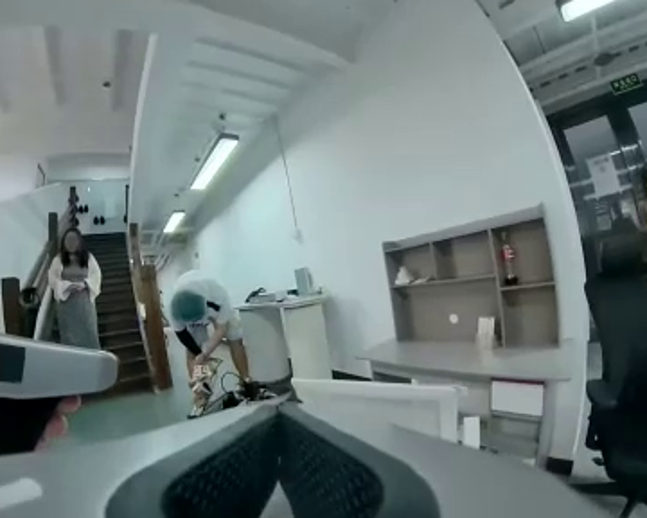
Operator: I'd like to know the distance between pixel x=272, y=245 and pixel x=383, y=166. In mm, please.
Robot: 1536 mm
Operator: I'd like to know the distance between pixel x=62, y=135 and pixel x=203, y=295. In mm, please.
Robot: 6374 mm
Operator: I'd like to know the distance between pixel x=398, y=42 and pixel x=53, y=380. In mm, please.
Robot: 2156 mm
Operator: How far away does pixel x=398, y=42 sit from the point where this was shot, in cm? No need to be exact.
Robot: 152 cm
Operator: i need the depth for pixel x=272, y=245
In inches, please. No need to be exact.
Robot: 113 in
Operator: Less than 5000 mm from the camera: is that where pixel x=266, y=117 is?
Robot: Yes
